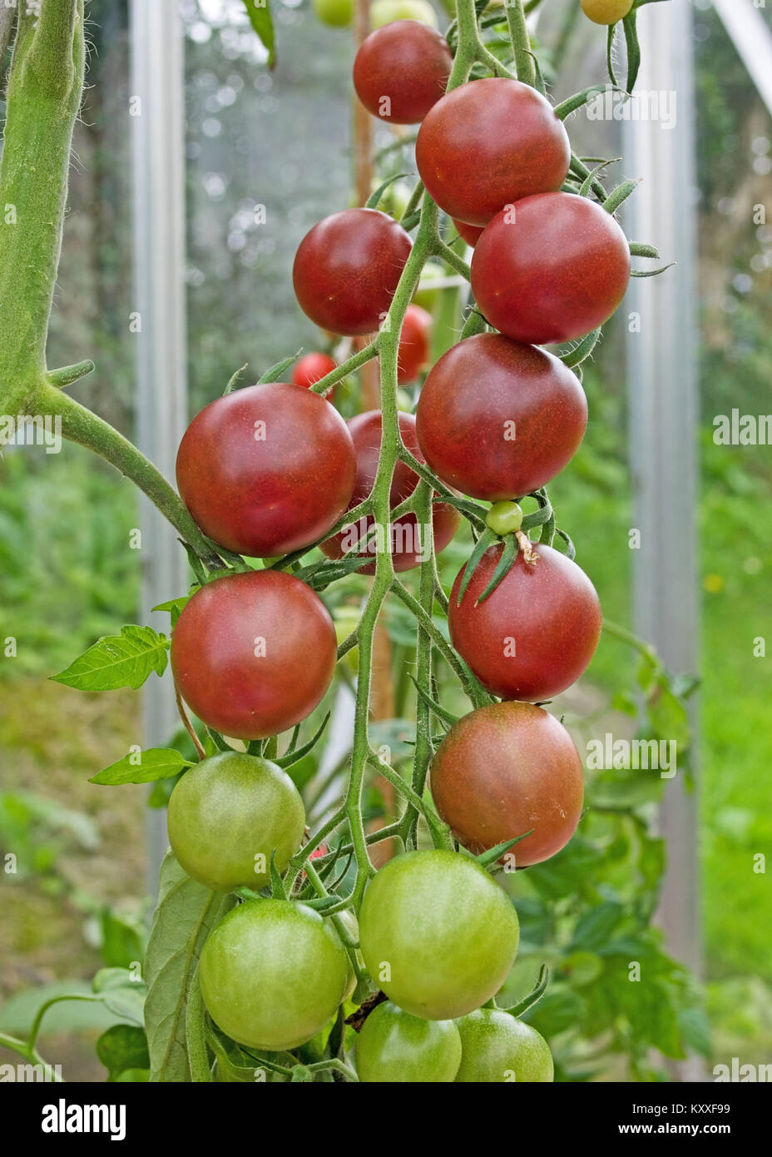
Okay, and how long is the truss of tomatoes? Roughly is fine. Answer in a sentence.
From one end to the other, the truss of tomatoes is roughly 0.20 m.
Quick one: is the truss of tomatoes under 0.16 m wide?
Yes
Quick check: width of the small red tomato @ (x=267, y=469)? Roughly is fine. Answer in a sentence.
The width of the small red tomato @ (x=267, y=469) is 0.04 m.
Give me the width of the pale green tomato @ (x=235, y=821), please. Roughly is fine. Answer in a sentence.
The real-world width of the pale green tomato @ (x=235, y=821) is close to 0.03 m.
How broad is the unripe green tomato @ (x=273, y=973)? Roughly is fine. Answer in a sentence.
The unripe green tomato @ (x=273, y=973) has a width of 0.03 m.
